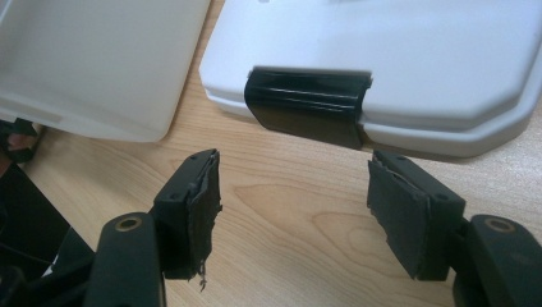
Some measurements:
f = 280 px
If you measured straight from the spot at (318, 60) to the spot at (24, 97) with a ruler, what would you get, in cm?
approximately 17.9 cm
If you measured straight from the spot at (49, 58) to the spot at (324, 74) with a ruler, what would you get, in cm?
approximately 16.6 cm
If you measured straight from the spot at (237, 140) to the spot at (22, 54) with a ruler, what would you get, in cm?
approximately 13.9 cm
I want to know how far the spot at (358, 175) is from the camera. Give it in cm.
approximately 16.4 cm
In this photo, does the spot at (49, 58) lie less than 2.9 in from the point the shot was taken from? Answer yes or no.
no
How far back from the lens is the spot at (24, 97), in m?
approximately 0.169 m
